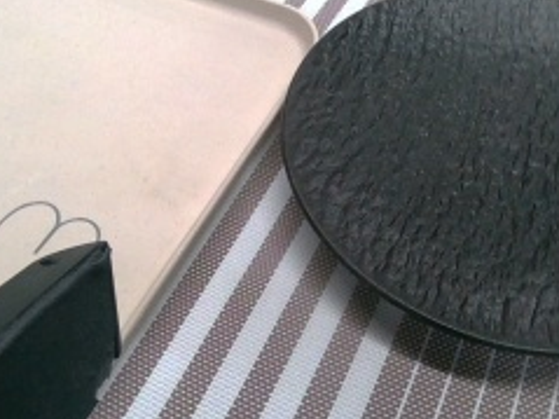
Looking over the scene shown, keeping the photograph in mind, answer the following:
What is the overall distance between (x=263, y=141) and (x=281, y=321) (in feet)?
0.302

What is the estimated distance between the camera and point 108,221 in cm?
23.2

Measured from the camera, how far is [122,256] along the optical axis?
22.2 cm

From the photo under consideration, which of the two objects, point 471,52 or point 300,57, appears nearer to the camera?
point 471,52

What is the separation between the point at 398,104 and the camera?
0.245m

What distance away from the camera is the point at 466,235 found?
206 millimetres

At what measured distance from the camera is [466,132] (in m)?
0.238

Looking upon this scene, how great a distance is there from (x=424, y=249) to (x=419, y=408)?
6.1cm

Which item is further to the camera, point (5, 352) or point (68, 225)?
point (68, 225)

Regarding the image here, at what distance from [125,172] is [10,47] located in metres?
0.118

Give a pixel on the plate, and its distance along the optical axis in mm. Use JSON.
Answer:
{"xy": [520, 148], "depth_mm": 232}

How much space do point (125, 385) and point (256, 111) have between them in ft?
0.473

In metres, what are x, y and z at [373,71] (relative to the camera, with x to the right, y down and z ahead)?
(0.047, -0.069, 0.255)

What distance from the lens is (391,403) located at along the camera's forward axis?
185mm

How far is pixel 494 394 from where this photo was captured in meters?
0.185

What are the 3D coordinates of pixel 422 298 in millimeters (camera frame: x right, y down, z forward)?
(54, 34, 187)

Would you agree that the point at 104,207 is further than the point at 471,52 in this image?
No

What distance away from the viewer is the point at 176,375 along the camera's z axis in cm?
19.6
